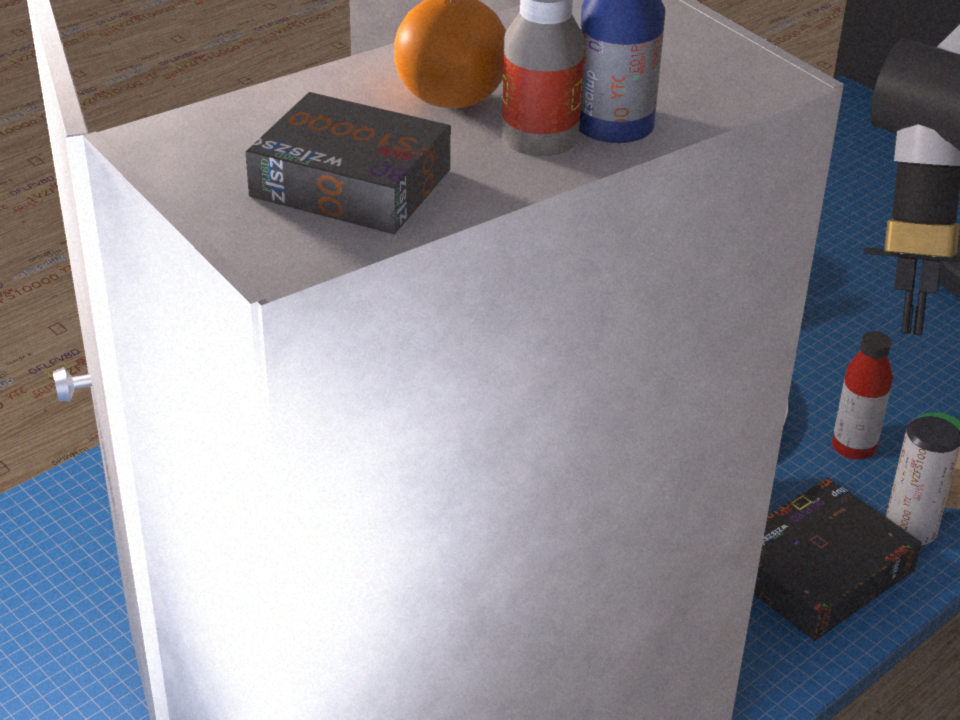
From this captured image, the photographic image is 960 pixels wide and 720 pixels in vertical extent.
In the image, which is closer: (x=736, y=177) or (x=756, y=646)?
(x=736, y=177)

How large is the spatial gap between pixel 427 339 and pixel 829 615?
74.2 centimetres

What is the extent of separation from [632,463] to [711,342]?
0.329ft

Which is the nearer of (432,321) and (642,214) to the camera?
(432,321)

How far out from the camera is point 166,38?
413.5 centimetres

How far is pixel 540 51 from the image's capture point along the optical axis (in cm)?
93.3

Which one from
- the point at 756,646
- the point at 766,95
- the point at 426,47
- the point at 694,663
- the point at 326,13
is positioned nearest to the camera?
the point at 426,47

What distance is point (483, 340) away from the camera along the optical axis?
38.17 inches

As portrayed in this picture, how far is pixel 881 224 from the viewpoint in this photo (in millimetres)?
2117

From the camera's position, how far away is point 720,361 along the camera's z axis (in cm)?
112.8

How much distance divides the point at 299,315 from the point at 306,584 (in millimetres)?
200

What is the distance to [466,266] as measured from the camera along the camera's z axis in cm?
92.7

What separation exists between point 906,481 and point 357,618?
75.5cm

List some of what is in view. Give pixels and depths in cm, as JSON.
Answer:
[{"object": "can", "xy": [924, 476], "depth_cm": 158.9}]

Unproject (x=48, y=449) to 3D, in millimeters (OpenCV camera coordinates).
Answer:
(-764, 158, 2897)

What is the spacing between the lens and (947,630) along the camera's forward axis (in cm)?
260.1

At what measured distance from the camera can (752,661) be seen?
1526 mm

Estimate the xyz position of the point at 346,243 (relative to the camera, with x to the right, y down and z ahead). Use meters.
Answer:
(-0.073, -0.064, 0.898)
